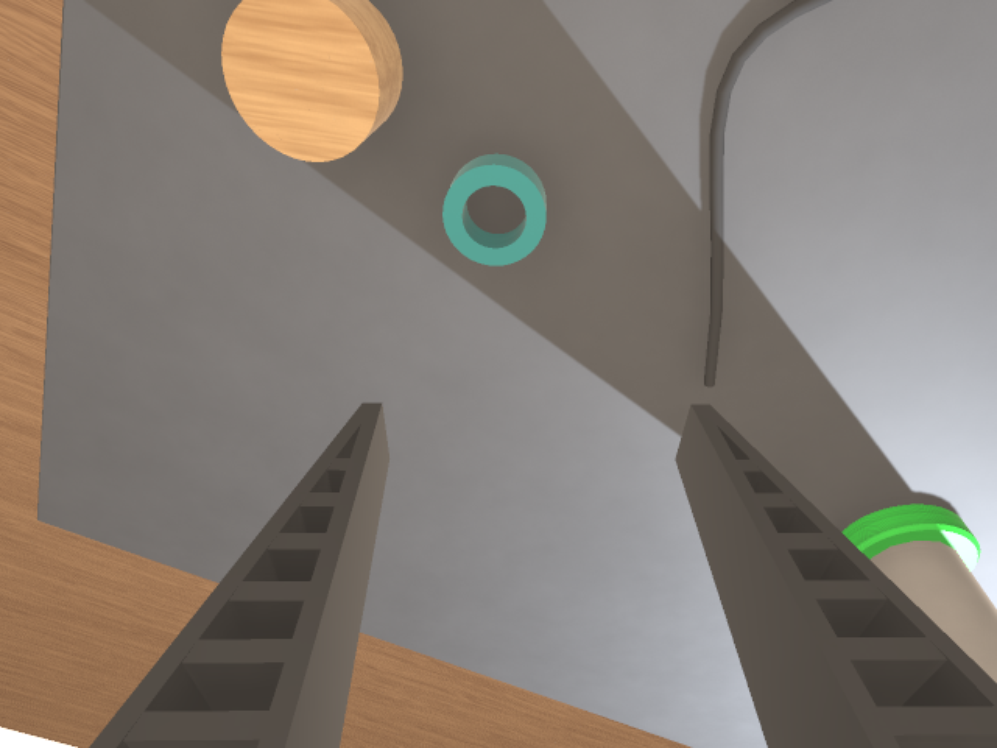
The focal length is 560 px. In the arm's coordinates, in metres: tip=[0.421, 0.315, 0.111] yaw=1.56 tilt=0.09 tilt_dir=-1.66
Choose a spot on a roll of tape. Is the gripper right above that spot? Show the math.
Roll of tape: pixel (485, 240)
Where the gripper would land: (545, 158)
Gap right in the image ~ -0.029 m
Gap up in the image ~ -0.039 m
Image right, in the arm's axes = (cos(yaw), sin(yaw)) = (cos(1.56), sin(1.56)) = (0.011, 1.000)
Image up, in the arm's axes = (-sin(yaw), cos(yaw)) = (-1.000, 0.011)
Move = gap right * image right + gap up * image up = -0.029 * (0.011, 1.000) + (-0.039) * (-1.000, 0.011) = (0.039, -0.029) m
Target = tip + move = (0.421, 0.315) + (0.039, -0.029) = (0.460, 0.286) m
Length of the move = sqrt(0.039**2 + (-0.029)**2) = 0.049 m
Lined up (within 0.02 m)? 0.049 >= 0.02, so no
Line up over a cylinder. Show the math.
Cylinder: pixel (312, 74)
Where the gripper would land: (545, 158)
Gap right in the image ~ -0.095 m
Gap up in the image ~ 0.041 m
Image right, in the arm's axes = (cos(yaw), sin(yaw)) = (cos(1.56), sin(1.56)) = (0.011, 1.000)
Image up, in the arm's axes = (-sin(yaw), cos(yaw)) = (-1.000, 0.011)
Move = gap right * image right + gap up * image up = -0.095 * (0.011, 1.000) + 0.041 * (-1.000, 0.011) = (-0.042, -0.095) m
Target = tip + move = (0.421, 0.315) + (-0.042, -0.095) = (0.379, 0.220) m
Length of the move = sqrt((-0.042)**2 + (-0.095)**2) = 0.104 m
Lined up before moving (within 0.02 m)? 0.104 >= 0.02, so no
